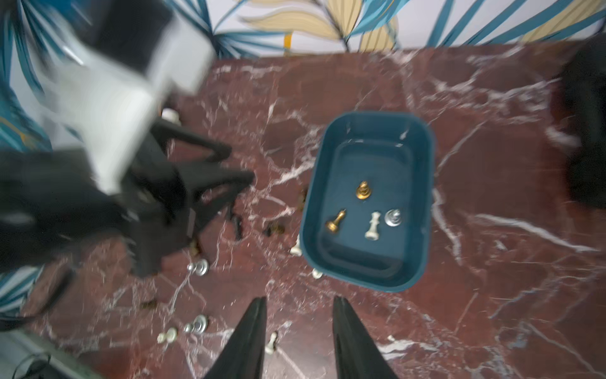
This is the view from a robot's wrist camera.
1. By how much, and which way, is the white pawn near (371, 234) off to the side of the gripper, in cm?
11.5 cm to the right.
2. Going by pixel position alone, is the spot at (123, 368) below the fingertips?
Yes.
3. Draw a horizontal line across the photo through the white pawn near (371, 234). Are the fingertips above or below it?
Below.
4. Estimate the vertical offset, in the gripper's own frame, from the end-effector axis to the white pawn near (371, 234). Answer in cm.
12.8 cm down.
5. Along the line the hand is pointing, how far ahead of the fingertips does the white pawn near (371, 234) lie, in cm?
Roughly 21.0 cm.
